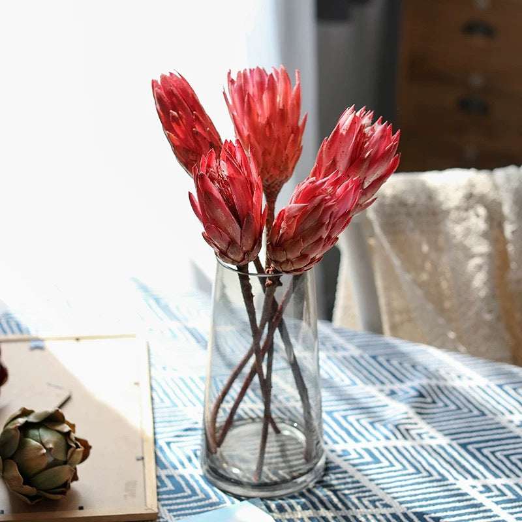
the clear glass vase aperture needed	4.2 in
width of the brown flower stem at (299,380)	0.3 in
larger by longest dimension, the clear glass vase vs the glass vase base	the clear glass vase
the dried protea bloom at (267,123) grasp width	2.5 in
the dried protea bloom at (267,123) depth	40.9 in
the dried protea bloom at (267,123) length	5.0 in
distance between the brown flower stem at (299,380) and the glass vase base at (274,464)	3.5 in
